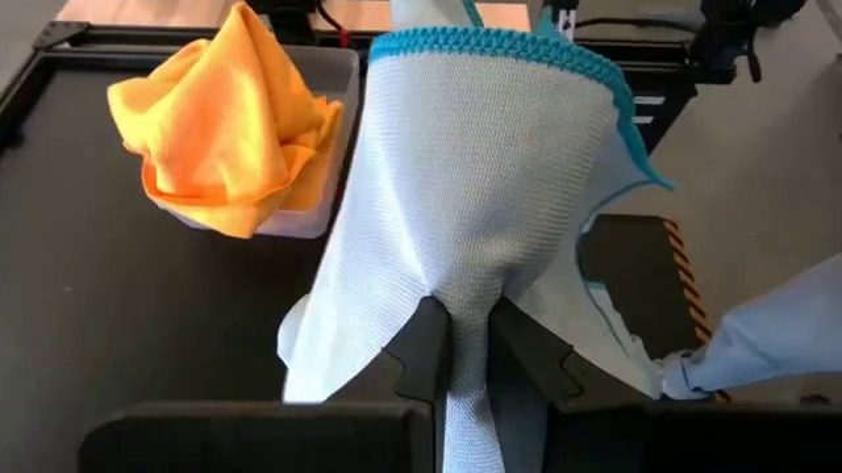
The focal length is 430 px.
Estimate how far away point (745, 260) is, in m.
1.501
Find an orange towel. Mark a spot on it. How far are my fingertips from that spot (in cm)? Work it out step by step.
Where the fingertips would meet: at (464, 315), depth: about 11.0 cm
Orange towel: at (226, 125), depth: about 40.1 cm
Ahead = object depth - fingertip depth = 40.1 - 11.0 = 29.1 cm
Right of the fingertips: about -19.7 cm
Down from the fingertips: about -12.8 cm
Total distance = sqrt(ahead^2 + right^2 + down^2) = sqrt(29.1^2 + (-19.7)^2 + (-12.8)^2) = 37.4 cm
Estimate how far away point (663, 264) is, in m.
1.420
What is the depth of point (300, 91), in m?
0.449
